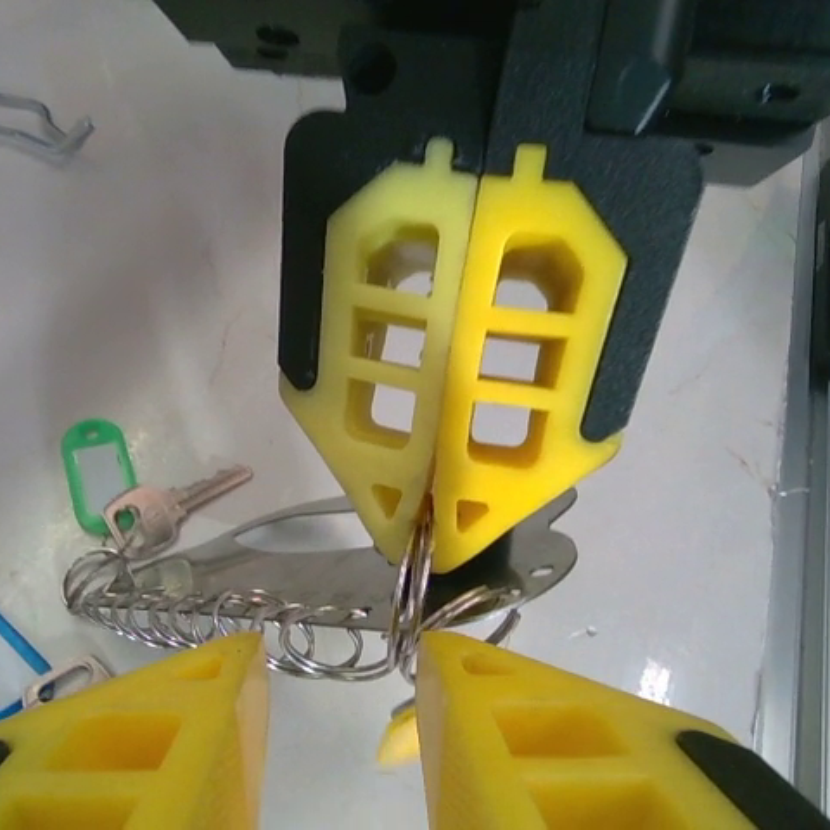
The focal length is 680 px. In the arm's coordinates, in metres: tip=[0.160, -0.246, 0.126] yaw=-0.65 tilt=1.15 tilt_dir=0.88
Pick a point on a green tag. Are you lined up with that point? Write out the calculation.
Green tag: pixel (97, 471)
Spot straight below the gripper: (308, 821)
Offset right in the image ≈ -0.078 m
Offset up in the image ≈ 0.108 m
Image right, in the arm's axes = (cos(yaw), sin(yaw)) = (cos(-0.65), sin(-0.65)) = (0.796, -0.605)
Image up, in the arm's axes = (-sin(yaw), cos(yaw)) = (0.605, 0.796)
Move = offset right × image right + offset up × image up = -0.078 × (0.796, -0.605) + 0.108 × (0.605, 0.796) = (0.003, 0.133) m
Target = tip + move = (0.160, -0.246) + (0.003, 0.133) = (0.163, -0.113) m
Distance to move = √(0.003² + 0.133²) = 0.133 m
Lined up (within 0.02 m)? 0.133 ≥ 0.02, so no
